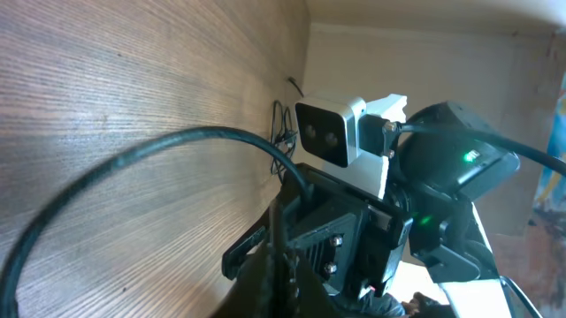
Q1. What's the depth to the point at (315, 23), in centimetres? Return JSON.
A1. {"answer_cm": 97.3}

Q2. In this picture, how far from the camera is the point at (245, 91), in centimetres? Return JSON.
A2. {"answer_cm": 47.6}

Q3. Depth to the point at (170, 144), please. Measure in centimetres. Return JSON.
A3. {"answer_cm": 29.4}

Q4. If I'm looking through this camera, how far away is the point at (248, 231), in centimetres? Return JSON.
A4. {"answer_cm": 17.1}

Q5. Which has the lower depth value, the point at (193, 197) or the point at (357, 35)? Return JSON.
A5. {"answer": "point at (193, 197)"}

